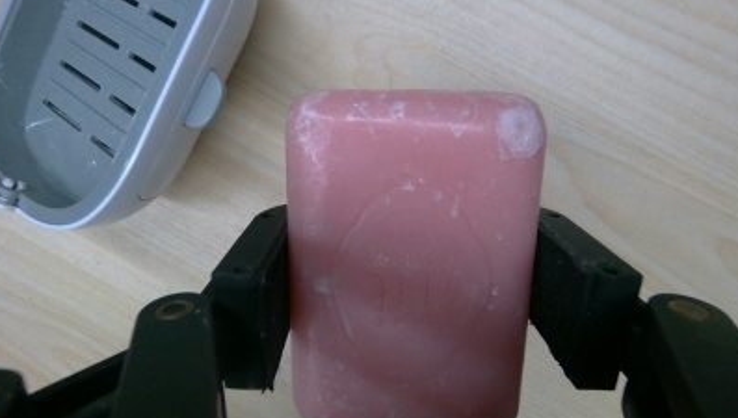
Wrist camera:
Q1. Please tell me whether the spot at column 378, row 372 or the wooden table at column 647, row 97 is farther from the camera. Answer in a sentence.
A1. The wooden table at column 647, row 97 is further away.

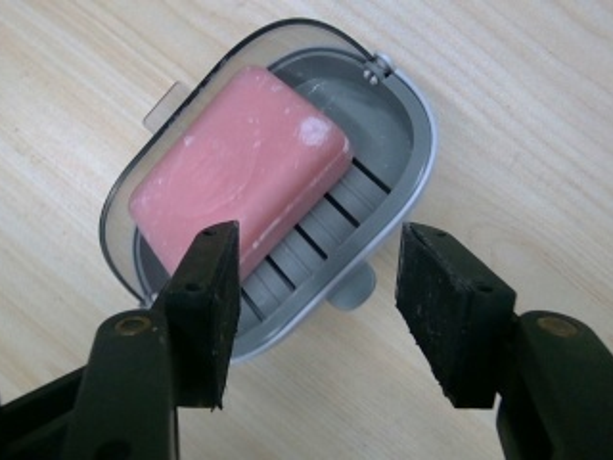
Q2. Please tell me whether the spot at column 83, row 315 or the soap dish at column 401, row 142 is farther from the camera. Answer in a sentence.
A2. The spot at column 83, row 315 is further away.

